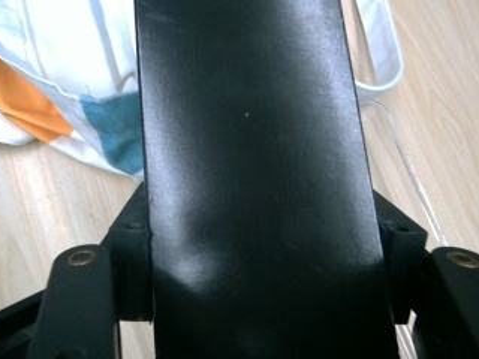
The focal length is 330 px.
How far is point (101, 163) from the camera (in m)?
0.227
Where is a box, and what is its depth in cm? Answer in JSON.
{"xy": [253, 180], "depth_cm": 7.6}
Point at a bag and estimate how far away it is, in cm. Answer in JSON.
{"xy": [56, 68], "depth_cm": 22.5}
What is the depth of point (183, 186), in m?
0.076
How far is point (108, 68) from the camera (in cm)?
22.9
